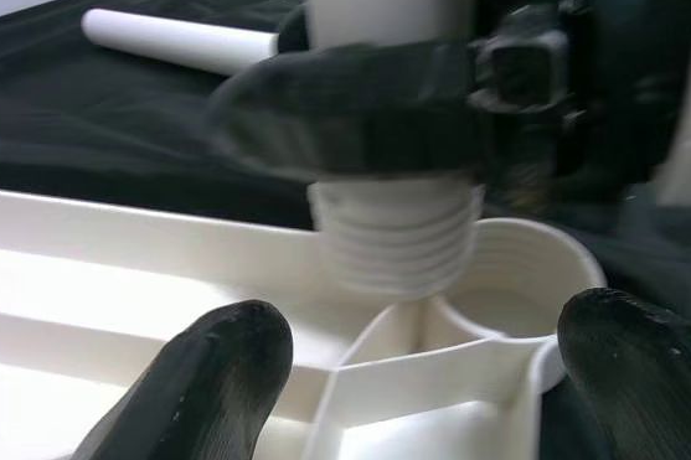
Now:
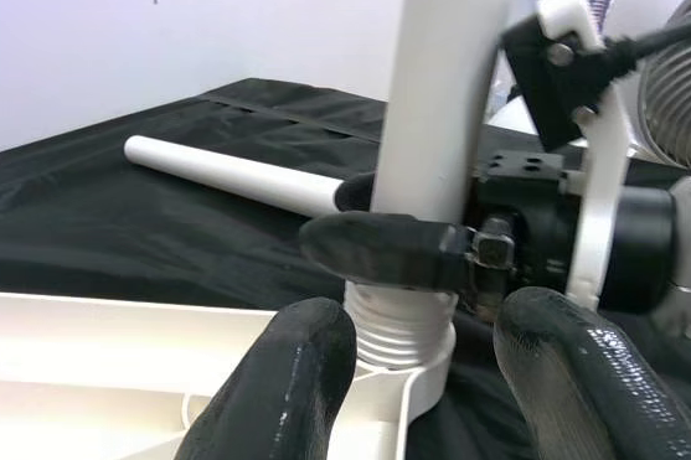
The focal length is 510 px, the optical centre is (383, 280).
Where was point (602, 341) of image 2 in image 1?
on the gripper
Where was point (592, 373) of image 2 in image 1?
on the gripper
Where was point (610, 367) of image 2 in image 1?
on the gripper
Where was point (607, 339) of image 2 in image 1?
on the gripper
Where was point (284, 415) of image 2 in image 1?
on the gripper
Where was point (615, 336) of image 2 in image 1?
on the gripper
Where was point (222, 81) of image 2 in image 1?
out of view
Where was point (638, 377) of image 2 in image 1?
on the gripper
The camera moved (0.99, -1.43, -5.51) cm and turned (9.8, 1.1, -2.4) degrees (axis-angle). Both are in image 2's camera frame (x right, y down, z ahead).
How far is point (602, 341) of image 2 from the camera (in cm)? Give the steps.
Match in image 1: it moves with the camera, so can't triangulate
Depth ≈ 7.2 cm
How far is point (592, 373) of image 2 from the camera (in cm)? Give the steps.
Match in image 1: it moves with the camera, so can't triangulate
Depth ≈ 6.6 cm
